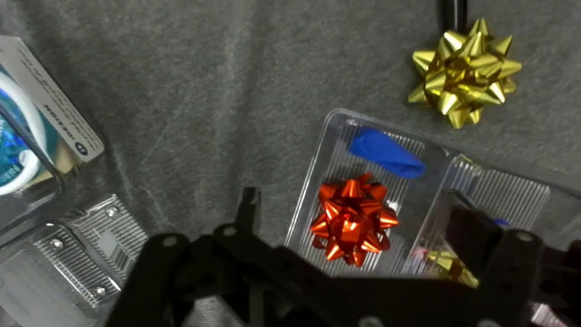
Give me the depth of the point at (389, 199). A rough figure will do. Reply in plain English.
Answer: The estimated depth of the point at (389, 199) from the camera is 26 centimeters.
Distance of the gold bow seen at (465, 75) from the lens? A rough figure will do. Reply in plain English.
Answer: From the viewpoint of this photo, the gold bow seen at (465, 75) is 22 centimeters away.
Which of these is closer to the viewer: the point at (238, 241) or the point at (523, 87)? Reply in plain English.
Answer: Looking at the point at (238, 241) and the point at (523, 87), the camera sits closer to the point at (238, 241).
